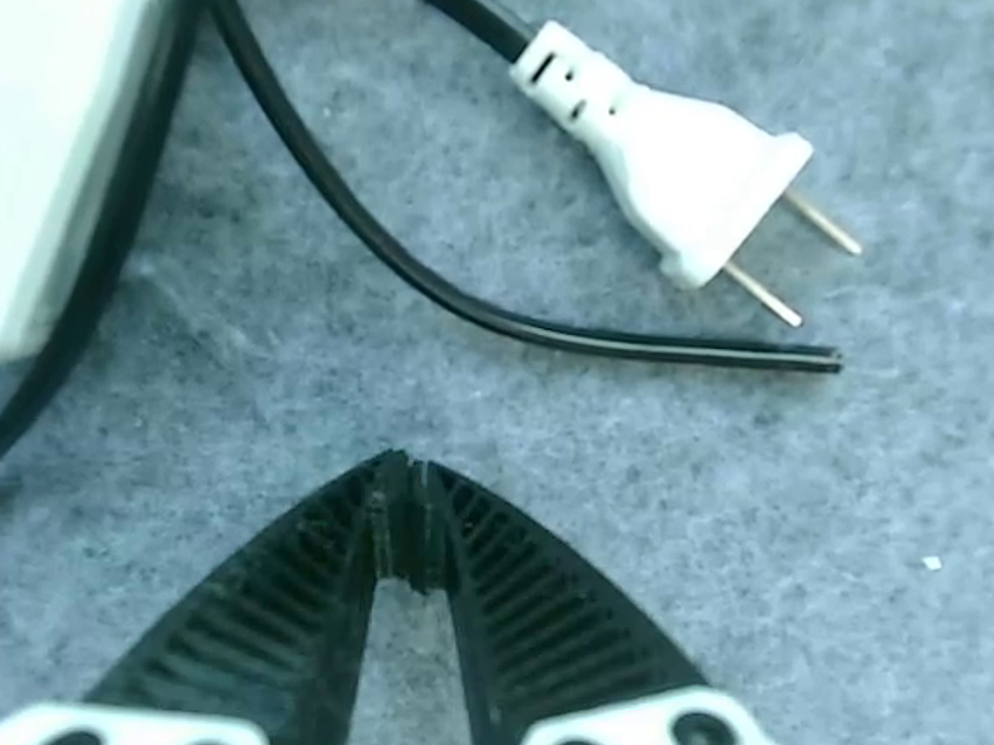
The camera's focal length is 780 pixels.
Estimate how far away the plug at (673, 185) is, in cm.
11.4
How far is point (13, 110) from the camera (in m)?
0.096
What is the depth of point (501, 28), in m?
0.119
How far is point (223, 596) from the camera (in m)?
0.091
